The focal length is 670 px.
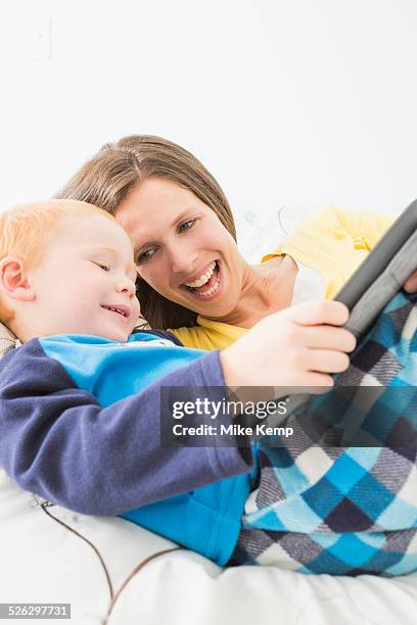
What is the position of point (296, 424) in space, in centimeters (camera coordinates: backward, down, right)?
(-65, 11, 9)

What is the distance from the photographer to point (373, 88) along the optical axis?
6.79 feet

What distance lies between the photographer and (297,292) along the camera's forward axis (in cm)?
130

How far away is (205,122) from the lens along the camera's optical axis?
2234mm

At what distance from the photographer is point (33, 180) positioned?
237 centimetres

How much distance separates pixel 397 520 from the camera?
0.63 m

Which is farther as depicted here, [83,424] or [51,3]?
[51,3]

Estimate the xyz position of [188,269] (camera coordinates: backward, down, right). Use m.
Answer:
(-1.24, -0.08, -0.04)

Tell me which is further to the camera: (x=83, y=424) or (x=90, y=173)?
(x=90, y=173)

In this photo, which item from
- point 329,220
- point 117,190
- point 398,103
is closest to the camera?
point 117,190

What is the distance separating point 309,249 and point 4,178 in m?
1.42

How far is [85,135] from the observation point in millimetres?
2324

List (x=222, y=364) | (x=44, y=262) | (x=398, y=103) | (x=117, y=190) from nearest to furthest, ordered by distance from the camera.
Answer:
(x=222, y=364) < (x=44, y=262) < (x=117, y=190) < (x=398, y=103)

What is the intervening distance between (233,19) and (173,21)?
20cm

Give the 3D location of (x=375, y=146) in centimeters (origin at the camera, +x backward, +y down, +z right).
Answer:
(-211, -52, 52)

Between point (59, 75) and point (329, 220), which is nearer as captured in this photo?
point (329, 220)

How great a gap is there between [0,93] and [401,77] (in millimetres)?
1355

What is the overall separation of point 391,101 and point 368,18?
258 millimetres

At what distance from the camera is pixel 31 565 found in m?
0.66

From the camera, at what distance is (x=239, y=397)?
60 cm

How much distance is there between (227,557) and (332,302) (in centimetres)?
32

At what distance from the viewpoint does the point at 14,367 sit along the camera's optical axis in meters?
0.74

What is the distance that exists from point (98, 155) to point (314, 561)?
3.07 feet
